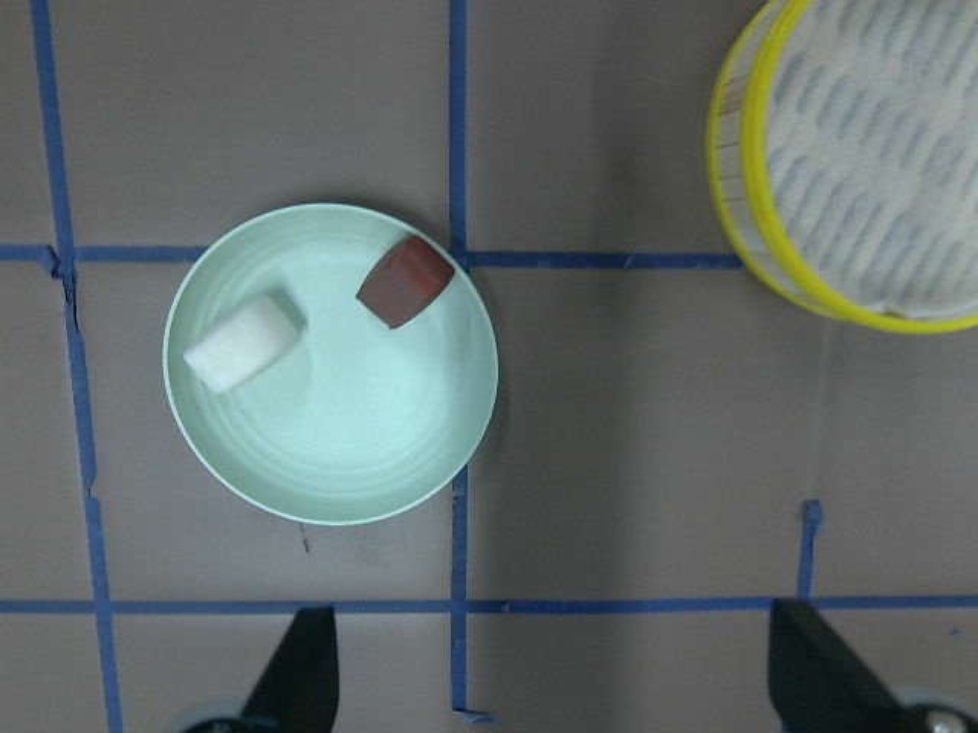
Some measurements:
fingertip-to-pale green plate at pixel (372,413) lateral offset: 92mm to the left
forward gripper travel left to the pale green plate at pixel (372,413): 293mm
